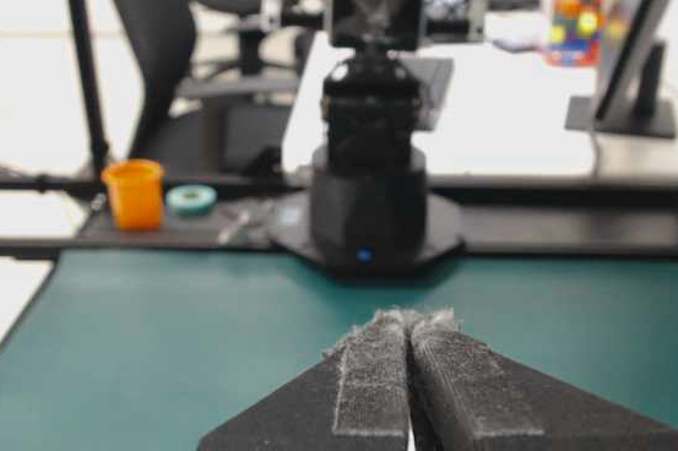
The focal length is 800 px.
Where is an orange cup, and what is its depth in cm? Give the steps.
Location: (134, 193)
Edge pixels: (133, 159), (133, 231)
Apparent size = 231 − 159 = 72 px
True size ≈ 8.2 cm
Depth = focal length × true size / apparent size = 800 × 8.2 / 72 = 91.1 cm
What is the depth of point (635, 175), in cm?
102.8
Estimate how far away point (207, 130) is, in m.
1.604
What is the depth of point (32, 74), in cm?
290.0
